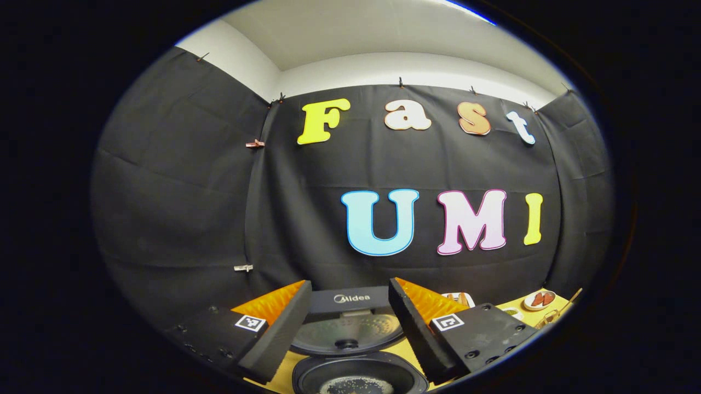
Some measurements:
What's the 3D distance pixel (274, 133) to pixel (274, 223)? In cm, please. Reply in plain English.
Pixel (274, 133) and pixel (274, 223) are 58.6 centimetres apart.

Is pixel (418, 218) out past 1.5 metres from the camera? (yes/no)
No

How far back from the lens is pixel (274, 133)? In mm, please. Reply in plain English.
Pixel (274, 133) is at a depth of 890 millimetres.

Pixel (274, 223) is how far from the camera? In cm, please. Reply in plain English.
Pixel (274, 223) appears at a camera distance of 79.6 centimetres.

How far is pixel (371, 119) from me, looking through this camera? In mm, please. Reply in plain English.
The depth of pixel (371, 119) is 801 millimetres.

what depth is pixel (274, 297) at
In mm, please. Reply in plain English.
Pixel (274, 297) sits 99 millimetres from the camera.

